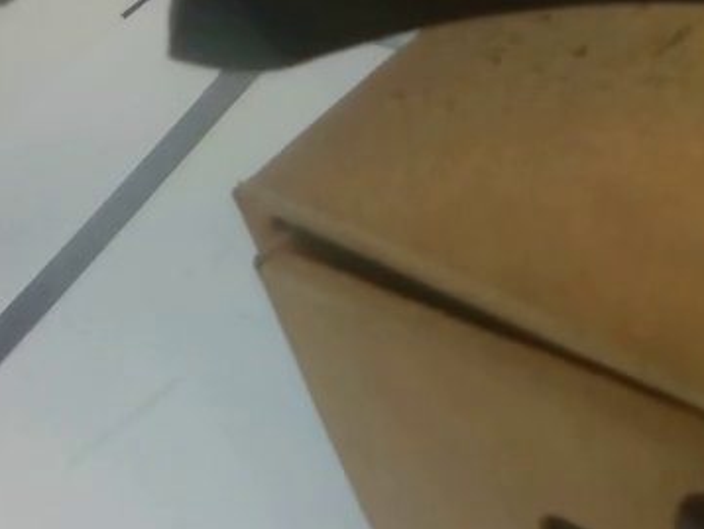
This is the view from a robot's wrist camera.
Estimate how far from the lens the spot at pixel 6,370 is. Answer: About 0.642 meters
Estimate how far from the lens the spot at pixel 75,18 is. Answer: About 0.936 meters
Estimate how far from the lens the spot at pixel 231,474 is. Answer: About 0.536 meters
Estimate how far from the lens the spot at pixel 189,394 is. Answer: About 0.587 meters
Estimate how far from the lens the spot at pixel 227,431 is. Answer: About 0.558 meters
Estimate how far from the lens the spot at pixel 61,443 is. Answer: About 0.585 meters
